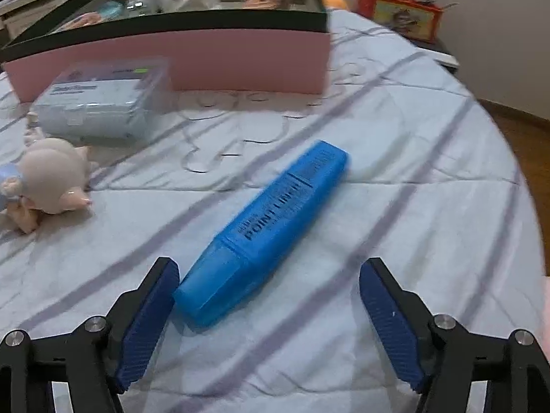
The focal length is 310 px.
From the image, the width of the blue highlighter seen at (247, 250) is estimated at 2.4 centimeters.
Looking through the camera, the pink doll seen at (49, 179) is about 12.0 centimeters away.
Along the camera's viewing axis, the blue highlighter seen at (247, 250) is 10.7 centimeters out.
